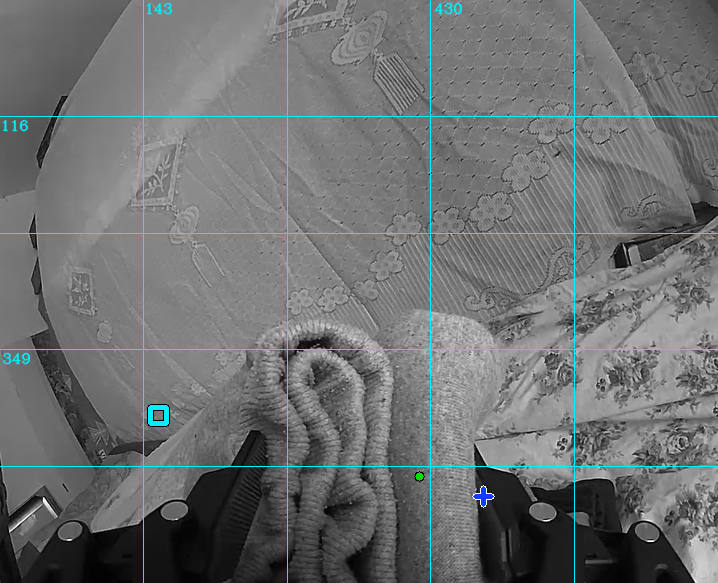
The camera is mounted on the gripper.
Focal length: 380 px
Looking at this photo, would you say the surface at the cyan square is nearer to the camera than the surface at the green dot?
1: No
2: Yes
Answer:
1
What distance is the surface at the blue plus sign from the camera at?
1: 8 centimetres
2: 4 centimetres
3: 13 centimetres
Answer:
1
